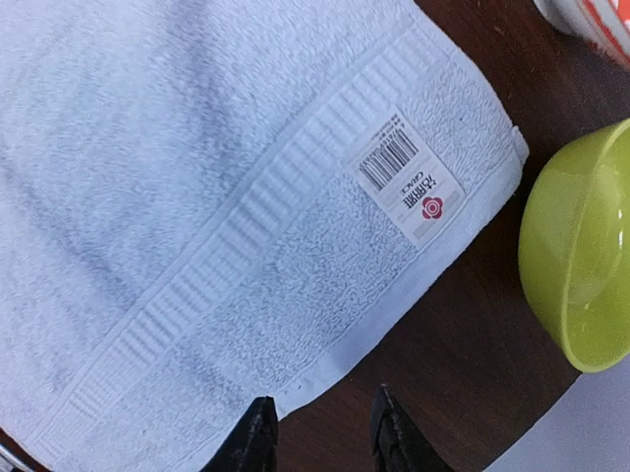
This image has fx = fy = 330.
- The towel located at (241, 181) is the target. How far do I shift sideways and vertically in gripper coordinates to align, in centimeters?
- Aligning the claw with the towel located at (241, 181) in the gripper frame takes 3.0 centimeters to the left and 5.8 centimeters up.
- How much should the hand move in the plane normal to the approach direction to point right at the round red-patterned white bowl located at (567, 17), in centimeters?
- The alignment correction needed for the round red-patterned white bowl located at (567, 17) in the gripper's frame is 10.2 centimeters to the right and 13.4 centimeters up.
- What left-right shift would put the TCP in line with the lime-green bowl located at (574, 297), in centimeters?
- For the lime-green bowl located at (574, 297): 13.1 centimeters to the right.
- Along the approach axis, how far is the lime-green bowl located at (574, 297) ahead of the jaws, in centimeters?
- The lime-green bowl located at (574, 297): 5.0 centimeters.
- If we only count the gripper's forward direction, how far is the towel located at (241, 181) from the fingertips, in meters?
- Around 0.051 meters to go.
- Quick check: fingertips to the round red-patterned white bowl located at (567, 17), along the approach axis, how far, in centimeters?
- About 5.8 centimeters, forward only.
